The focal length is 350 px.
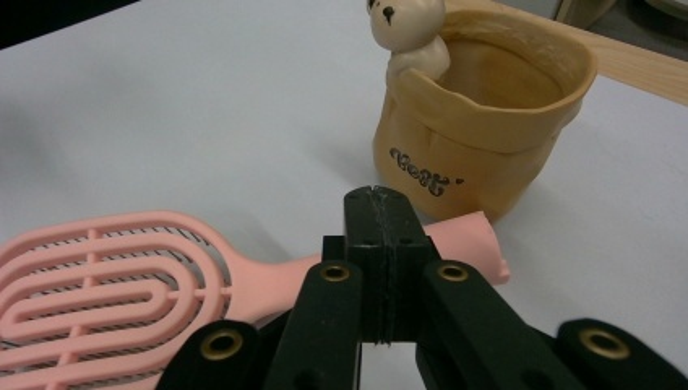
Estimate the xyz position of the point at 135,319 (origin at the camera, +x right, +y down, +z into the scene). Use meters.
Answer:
(-0.076, 0.046, 0.129)

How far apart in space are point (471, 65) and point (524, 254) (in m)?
0.096

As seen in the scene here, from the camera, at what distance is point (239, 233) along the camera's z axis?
0.186 m

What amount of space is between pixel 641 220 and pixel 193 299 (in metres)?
0.213

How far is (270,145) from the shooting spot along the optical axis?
22.6 cm

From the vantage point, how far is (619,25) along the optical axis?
1427mm

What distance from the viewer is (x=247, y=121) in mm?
243

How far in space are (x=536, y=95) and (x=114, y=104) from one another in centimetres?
28.2

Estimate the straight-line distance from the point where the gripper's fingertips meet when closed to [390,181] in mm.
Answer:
75

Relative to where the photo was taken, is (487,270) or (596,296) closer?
(487,270)

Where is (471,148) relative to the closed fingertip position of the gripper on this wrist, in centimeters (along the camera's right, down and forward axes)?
(4.0, -2.4, 2.2)

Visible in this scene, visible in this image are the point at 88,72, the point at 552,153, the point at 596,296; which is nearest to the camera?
the point at 596,296

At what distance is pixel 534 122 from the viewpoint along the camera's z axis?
0.120 m

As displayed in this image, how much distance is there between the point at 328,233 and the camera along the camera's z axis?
18.2cm

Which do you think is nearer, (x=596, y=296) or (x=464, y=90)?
(x=596, y=296)

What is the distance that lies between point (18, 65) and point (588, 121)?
1.486ft

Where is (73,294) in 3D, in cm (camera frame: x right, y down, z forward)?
(-10.2, 3.8, 13.3)

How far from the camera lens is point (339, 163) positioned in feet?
0.699

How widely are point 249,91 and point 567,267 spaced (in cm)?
23.0

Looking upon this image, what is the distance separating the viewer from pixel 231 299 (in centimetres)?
13.7

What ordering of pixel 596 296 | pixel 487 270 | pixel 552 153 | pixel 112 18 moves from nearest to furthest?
1. pixel 487 270
2. pixel 596 296
3. pixel 552 153
4. pixel 112 18

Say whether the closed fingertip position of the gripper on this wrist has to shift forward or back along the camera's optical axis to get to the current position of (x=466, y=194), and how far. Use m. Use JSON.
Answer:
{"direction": "forward", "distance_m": 0.039}

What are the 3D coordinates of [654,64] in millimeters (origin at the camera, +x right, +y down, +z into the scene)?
(253, -106, 285)

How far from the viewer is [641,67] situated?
0.281 m

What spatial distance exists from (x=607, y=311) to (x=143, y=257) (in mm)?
195

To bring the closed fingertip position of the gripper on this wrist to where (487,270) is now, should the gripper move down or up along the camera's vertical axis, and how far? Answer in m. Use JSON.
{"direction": "down", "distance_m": 0.020}

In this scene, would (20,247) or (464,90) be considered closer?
(20,247)
